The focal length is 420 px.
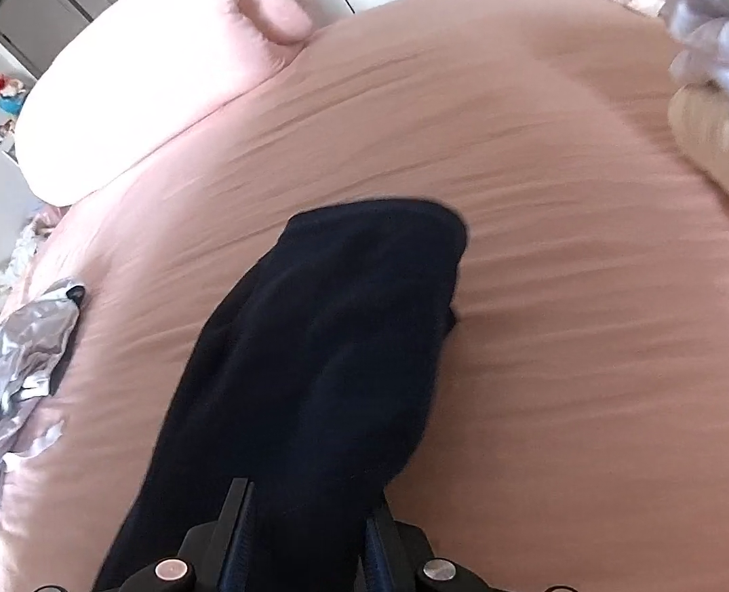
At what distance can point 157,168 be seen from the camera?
0.704 meters

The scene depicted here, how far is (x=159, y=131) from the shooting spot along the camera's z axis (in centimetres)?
83.2

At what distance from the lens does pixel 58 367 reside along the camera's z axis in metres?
0.371

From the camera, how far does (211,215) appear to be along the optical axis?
40.8 centimetres

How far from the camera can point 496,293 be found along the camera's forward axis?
0.195m

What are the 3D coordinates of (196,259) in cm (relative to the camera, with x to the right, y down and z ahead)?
(-15.0, -3.7, 35.8)

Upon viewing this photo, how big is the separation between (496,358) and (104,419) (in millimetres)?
282

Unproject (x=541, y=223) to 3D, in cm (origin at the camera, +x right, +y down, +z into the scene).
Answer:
(9.7, -4.3, 21.3)

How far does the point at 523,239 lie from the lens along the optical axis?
21.0 centimetres

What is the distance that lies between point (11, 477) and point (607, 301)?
0.516 m

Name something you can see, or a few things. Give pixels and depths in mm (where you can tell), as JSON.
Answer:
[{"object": "grey cabinet", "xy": [52, 5]}, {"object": "silvery garment", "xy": [11, 351], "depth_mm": 338}, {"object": "big pink pillow", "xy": [147, 66], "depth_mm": 727}, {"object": "pink cover", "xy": [581, 385], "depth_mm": 147}]

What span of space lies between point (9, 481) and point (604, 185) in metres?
0.570

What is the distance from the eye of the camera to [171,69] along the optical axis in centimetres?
73.8

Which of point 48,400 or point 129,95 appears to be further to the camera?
point 129,95

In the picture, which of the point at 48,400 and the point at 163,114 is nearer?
the point at 48,400

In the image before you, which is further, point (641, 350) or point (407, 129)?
point (407, 129)

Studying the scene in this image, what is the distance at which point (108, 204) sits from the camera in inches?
29.57

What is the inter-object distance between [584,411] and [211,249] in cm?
31.8
